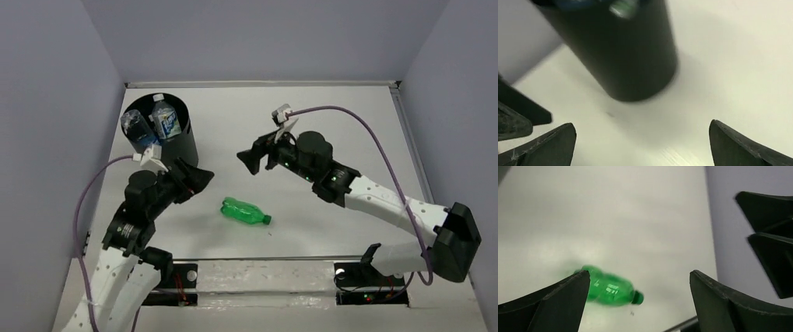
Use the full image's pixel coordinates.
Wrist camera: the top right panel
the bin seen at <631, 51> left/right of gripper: Left.
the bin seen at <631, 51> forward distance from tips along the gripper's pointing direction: 205 millimeters.
